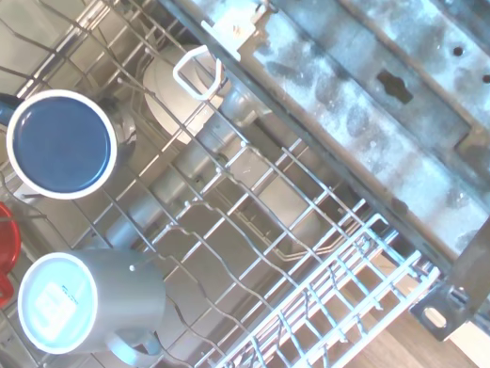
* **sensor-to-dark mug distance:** 44 cm
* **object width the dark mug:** 10 cm
